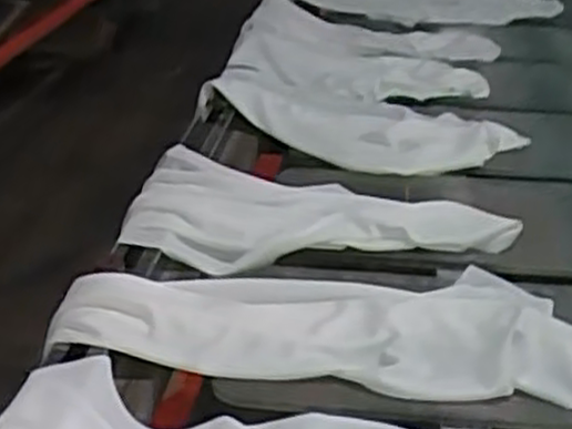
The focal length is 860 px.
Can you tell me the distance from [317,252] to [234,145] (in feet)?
1.287

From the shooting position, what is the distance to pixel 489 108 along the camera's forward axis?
1.303 metres

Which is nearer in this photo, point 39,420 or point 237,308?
point 39,420

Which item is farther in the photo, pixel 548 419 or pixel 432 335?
pixel 432 335

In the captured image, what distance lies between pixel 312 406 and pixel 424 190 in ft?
1.467

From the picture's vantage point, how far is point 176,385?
3.574ft

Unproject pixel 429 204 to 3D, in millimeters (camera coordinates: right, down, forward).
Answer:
(158, -11, 944)

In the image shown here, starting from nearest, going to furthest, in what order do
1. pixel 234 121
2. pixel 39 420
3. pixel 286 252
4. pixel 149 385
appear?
pixel 39 420 < pixel 149 385 < pixel 286 252 < pixel 234 121

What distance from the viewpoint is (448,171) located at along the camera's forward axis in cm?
105.0

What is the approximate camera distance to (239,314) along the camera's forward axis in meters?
0.744

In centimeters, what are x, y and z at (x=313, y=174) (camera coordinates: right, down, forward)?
(3.3, -4.9, 105.9)

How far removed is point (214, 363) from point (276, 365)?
5.1 cm

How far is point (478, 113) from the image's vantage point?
4.309ft

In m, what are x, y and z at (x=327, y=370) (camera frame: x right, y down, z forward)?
(0.034, 0.127, 0.697)

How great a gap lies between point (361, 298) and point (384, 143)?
38.8 centimetres

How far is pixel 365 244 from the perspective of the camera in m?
0.873

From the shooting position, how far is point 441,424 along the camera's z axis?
651 millimetres

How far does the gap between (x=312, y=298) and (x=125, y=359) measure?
0.172m

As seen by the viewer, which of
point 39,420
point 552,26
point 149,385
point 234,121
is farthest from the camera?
point 552,26

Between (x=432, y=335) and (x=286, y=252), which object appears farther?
(x=286, y=252)

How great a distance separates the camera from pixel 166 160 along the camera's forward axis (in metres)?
0.955

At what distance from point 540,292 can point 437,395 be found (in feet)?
0.619

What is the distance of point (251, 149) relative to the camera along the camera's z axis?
47.85 inches
